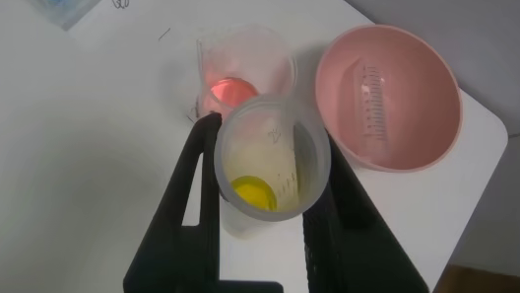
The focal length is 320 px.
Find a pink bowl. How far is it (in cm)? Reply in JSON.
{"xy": [421, 89], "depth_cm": 34.0}
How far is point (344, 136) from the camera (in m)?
0.351
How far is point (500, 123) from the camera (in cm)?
39.8
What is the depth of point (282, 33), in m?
0.388
